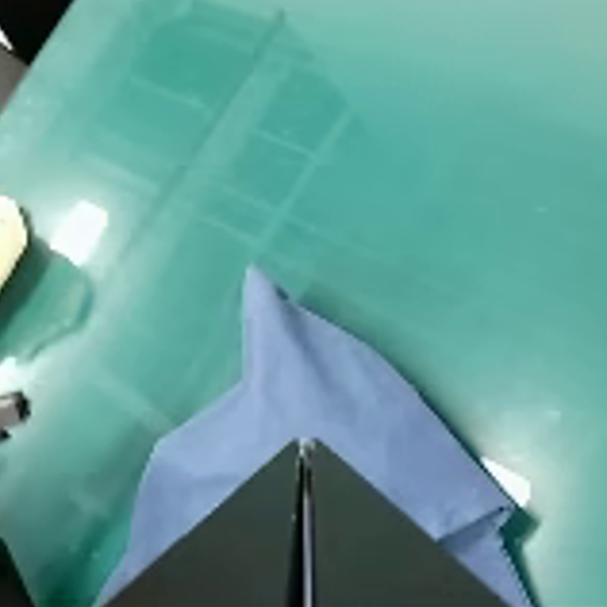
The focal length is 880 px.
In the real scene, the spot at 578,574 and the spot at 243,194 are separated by 397 mm, point to point.
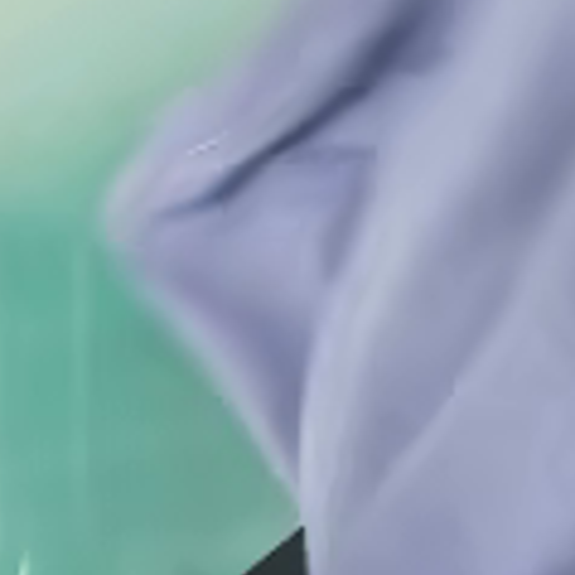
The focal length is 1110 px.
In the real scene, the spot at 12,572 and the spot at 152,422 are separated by 94 mm, point to point.
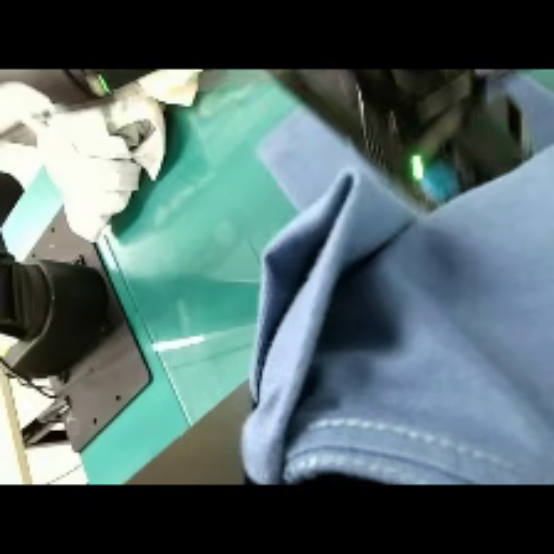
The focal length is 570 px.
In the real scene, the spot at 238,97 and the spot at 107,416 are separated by 384 mm, point to point.
